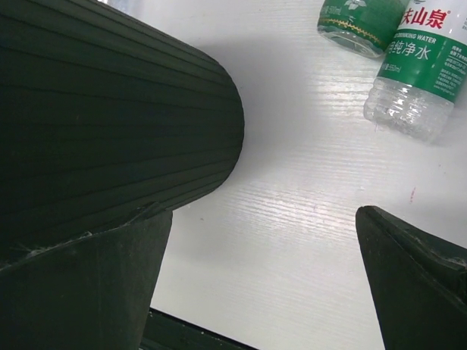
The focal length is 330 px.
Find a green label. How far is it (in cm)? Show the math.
Pixel: (429, 61)
Edges: (388, 48), (466, 75)
Apparent span = √((466 − 388)² + (75 − 48)²) = 83 px
Physical span ≈ 5.9 cm
Depth = focal length × physical span / apparent span = 330 × 5.9 / 83 = 23.5 cm
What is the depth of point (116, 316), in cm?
9.7
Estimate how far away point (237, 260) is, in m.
0.39
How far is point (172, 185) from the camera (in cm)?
26.3
